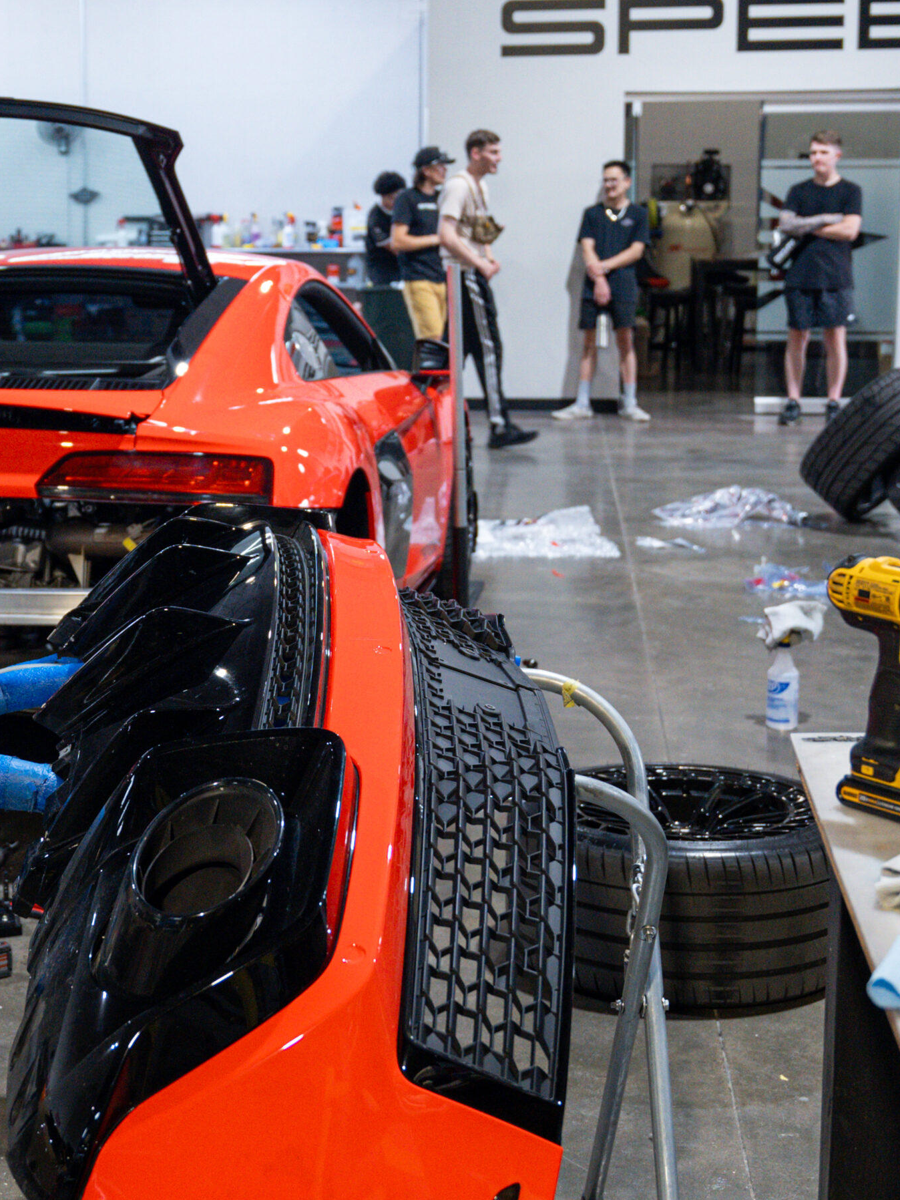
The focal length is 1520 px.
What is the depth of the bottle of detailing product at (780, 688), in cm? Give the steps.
Edge pixels: (783, 646), (781, 731)
True size ≈ 25.1 cm
Size in pixels = √((783 − 781)² + (731 − 646)²) = 85 px
Depth = focal length × true size / size in pixels = 1520 × 25.1 / 85 = 448.8 cm
